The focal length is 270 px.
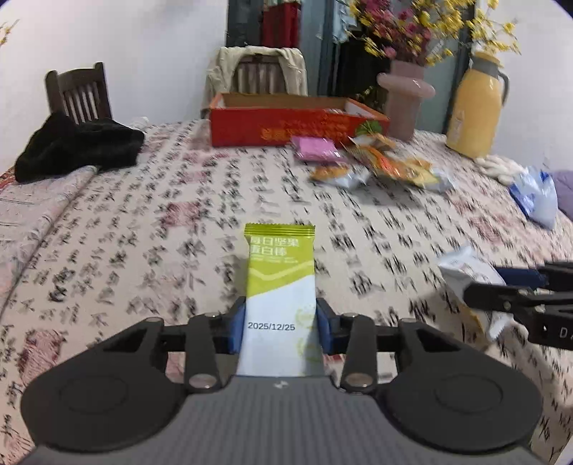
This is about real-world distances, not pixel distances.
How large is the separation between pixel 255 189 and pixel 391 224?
163mm

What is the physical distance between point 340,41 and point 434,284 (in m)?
2.635

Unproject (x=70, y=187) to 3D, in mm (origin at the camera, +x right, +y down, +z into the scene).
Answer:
(-293, -69, 281)

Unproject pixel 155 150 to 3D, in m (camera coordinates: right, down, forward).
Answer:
(-0.227, -0.156, 0.426)

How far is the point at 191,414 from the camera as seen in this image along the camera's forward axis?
1.84 inches

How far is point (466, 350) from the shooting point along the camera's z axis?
62 mm

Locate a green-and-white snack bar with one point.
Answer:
[279, 293]

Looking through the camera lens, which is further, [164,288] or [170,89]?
[170,89]

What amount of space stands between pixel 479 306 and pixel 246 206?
0.780 feet

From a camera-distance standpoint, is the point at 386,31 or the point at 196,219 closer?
the point at 196,219

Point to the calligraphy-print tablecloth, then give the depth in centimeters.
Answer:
(143, 232), 23.7 centimeters

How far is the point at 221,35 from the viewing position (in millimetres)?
1438

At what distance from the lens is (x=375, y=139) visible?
400 millimetres

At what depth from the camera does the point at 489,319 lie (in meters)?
0.136

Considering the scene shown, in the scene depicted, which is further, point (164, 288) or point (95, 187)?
point (95, 187)

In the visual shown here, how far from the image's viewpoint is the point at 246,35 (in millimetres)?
1494

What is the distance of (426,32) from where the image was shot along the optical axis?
0.431 metres

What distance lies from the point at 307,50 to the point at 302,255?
7.290 feet

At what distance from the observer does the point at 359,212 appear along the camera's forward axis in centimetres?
29.2
